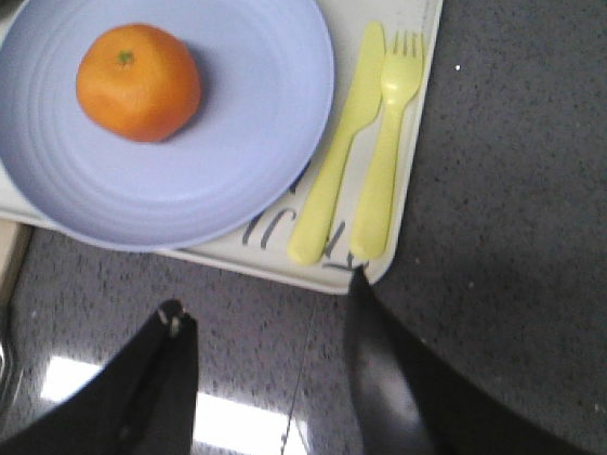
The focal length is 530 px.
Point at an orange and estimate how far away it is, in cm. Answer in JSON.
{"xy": [136, 77], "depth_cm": 30.0}
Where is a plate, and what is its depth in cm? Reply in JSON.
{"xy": [250, 21], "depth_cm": 37.2}
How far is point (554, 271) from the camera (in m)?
0.316
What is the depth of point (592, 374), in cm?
30.1
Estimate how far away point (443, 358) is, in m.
0.312
